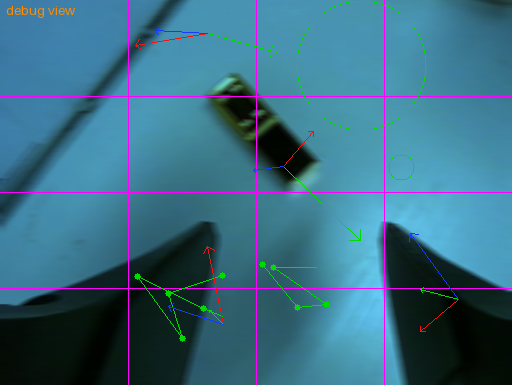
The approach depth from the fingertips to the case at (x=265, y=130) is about 9 centimetres.
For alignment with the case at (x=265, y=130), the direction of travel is left.
